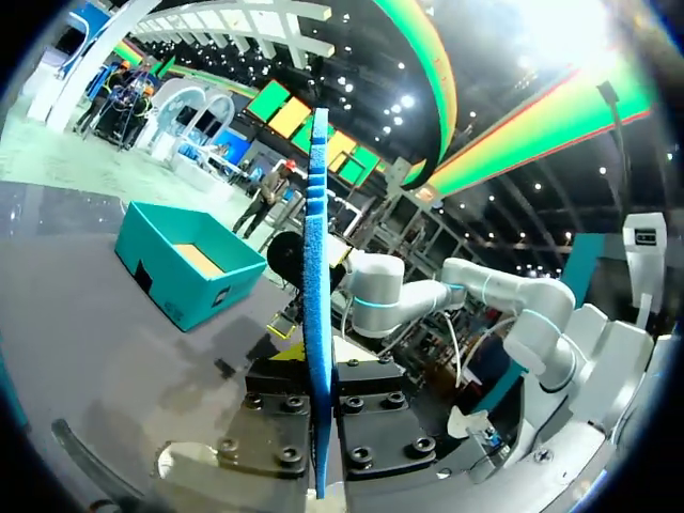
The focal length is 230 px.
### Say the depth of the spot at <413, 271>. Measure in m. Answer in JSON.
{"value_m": 2.421}

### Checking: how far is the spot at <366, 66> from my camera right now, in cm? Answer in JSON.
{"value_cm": 373.1}

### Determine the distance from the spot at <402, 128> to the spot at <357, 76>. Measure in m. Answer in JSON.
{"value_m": 1.758}

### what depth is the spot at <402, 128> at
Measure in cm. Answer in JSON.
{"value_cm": 488.9}

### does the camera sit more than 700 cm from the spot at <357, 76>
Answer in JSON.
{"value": false}

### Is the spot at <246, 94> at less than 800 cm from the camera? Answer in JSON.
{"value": true}

